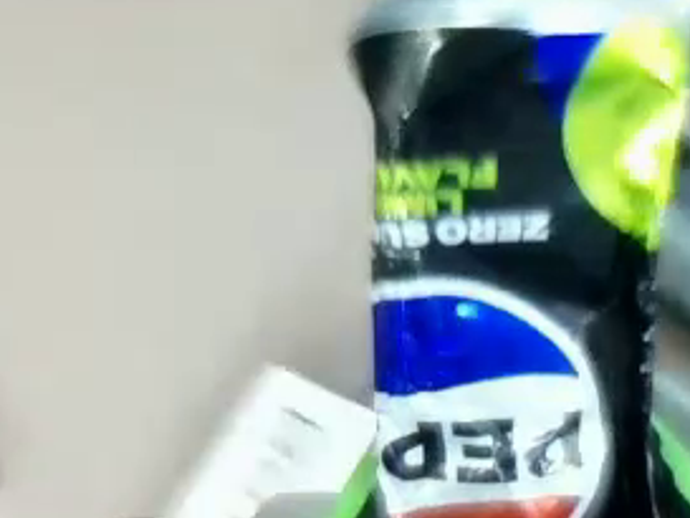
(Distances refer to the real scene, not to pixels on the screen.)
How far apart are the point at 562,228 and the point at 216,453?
1.032ft

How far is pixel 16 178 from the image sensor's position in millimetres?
452

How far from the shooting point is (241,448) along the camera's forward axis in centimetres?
39.3

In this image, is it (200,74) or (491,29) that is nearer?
(491,29)

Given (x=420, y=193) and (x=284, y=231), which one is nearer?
(x=420, y=193)

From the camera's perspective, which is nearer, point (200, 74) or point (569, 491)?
point (569, 491)

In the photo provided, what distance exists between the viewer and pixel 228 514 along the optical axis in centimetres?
37.5

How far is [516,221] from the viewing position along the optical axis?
0.114m

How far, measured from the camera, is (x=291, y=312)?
1.509 feet

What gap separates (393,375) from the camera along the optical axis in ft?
0.394

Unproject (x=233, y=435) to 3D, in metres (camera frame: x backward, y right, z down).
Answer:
(-0.402, -0.050, 0.078)

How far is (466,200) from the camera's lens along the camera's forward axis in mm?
115

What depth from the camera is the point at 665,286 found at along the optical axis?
44.2 cm

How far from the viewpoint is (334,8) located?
49.3cm

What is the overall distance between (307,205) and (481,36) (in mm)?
361

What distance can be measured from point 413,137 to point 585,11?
0.090ft

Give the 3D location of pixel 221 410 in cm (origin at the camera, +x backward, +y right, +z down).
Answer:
(-44.5, -6.2, 7.4)

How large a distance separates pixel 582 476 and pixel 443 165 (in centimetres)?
4.5

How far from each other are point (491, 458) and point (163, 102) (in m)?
0.386

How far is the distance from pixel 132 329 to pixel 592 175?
0.364 metres

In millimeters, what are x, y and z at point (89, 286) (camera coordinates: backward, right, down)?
(-448, -128, 14)
